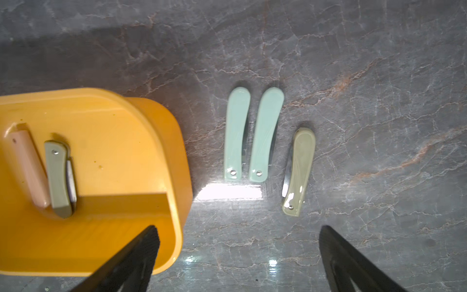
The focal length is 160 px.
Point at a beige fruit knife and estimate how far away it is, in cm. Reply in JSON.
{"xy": [302, 150], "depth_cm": 17.3}
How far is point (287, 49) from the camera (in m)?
0.157
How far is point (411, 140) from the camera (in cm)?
17.2
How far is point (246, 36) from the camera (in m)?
0.156
